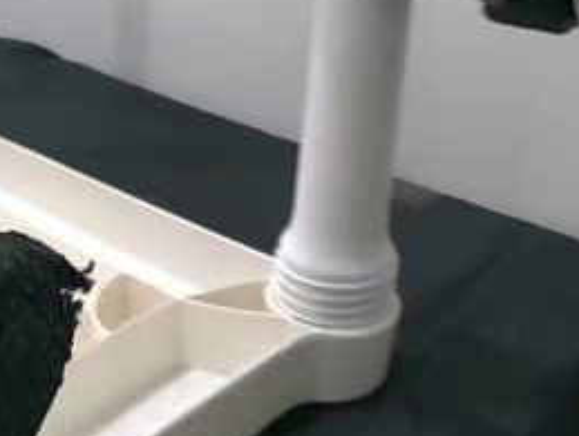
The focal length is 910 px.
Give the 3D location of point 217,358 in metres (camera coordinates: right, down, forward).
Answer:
(-0.031, 0.061, 0.400)

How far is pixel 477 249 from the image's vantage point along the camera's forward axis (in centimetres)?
56.8

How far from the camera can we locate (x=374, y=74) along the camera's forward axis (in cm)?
36.3

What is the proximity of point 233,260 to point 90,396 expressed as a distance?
0.116 metres

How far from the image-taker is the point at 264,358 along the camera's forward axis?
1.207ft

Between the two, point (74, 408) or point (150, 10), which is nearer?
point (74, 408)

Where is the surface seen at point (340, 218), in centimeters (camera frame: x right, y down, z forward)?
(2.2, 0.0, 39.7)

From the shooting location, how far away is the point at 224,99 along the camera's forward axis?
2.469 ft

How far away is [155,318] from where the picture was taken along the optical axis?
1.247 feet

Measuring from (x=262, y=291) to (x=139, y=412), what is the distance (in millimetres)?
80

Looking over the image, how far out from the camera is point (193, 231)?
0.459m

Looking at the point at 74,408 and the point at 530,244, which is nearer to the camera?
the point at 74,408

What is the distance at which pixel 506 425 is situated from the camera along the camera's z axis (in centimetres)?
40.9

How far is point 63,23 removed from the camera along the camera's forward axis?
85.0cm

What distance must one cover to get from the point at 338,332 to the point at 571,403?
0.395ft

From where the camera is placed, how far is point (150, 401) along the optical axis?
38.2 centimetres

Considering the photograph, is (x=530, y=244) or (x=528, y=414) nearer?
(x=528, y=414)

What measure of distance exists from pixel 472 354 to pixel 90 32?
1.713 ft

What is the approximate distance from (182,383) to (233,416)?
44 millimetres

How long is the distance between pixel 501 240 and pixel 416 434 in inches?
8.62

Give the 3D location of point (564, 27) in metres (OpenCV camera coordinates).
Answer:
(0.088, -0.061, 0.290)
